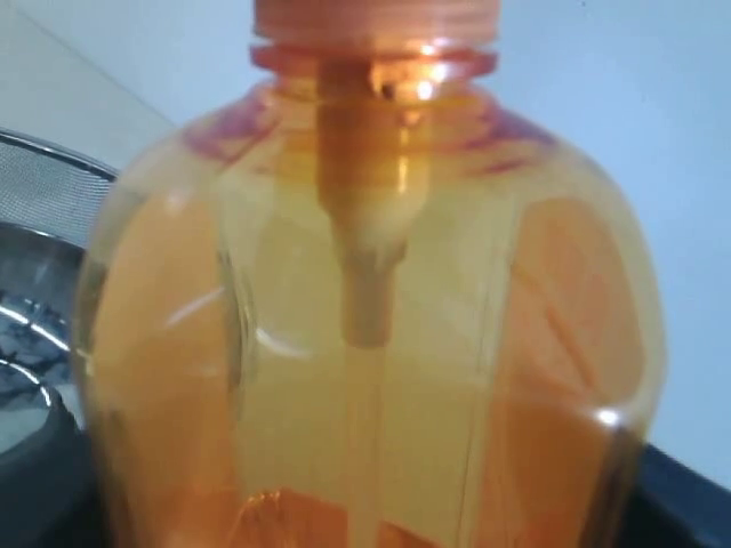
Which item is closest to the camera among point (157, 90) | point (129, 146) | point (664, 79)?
point (664, 79)

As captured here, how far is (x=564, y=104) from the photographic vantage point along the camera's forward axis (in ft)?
1.362

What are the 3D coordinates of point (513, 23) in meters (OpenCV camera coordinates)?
(0.111, -0.169, 0.420)

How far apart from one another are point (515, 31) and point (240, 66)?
0.873 ft

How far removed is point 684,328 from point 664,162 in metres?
0.120

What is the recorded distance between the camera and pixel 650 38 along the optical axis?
381 millimetres

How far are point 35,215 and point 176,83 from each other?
0.379 meters

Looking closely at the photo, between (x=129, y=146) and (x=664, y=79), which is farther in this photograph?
(x=129, y=146)

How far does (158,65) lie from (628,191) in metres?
0.478

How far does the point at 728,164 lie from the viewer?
1.228 ft

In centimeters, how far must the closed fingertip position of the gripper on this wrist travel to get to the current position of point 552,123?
35.6

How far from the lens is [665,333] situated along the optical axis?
414 mm

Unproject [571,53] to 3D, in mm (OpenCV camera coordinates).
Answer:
(149, -142, 406)

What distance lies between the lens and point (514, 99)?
43.1 cm

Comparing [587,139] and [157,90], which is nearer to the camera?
[587,139]

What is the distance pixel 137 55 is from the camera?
61.3 centimetres

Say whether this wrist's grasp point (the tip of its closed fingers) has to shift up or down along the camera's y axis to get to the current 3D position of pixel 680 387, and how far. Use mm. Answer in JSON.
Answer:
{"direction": "down", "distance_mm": 68}

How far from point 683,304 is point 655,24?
0.636 feet

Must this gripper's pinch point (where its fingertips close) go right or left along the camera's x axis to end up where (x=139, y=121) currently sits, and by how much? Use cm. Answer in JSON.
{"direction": "left", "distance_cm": 22.0}

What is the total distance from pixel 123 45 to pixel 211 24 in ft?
0.425

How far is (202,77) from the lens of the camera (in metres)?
0.576

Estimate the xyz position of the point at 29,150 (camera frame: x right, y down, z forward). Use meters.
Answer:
(-0.159, -0.048, 0.270)

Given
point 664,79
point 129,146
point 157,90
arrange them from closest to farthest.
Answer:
point 664,79 → point 129,146 → point 157,90

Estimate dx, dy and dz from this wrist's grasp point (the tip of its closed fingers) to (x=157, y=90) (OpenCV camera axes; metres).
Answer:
(-0.222, -0.205, 0.489)

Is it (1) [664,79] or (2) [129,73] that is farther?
(2) [129,73]

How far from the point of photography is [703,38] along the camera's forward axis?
0.367 metres

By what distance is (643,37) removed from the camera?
383mm
